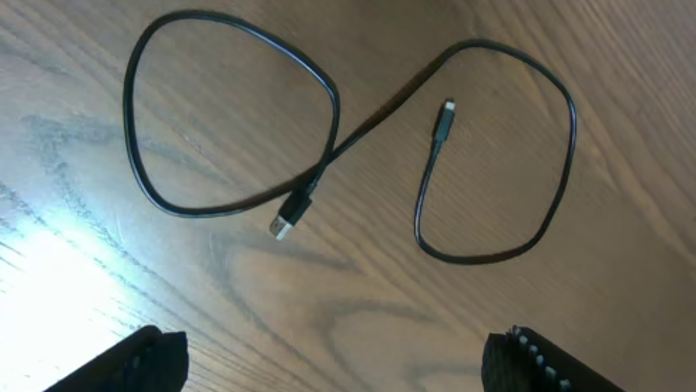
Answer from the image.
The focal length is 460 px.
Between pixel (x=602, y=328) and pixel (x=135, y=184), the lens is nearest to pixel (x=135, y=184).
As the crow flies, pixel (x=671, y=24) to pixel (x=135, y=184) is 43.5 centimeters.
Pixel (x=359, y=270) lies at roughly 33.5 centimeters from the camera.
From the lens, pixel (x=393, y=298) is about 35.0 centimeters away.
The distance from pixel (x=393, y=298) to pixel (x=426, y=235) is 5.3 centimeters.
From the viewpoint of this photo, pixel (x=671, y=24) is 38.7 centimeters away.
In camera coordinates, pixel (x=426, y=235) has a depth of 34.8 centimeters.
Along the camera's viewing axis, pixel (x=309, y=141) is 30.2 centimeters out.
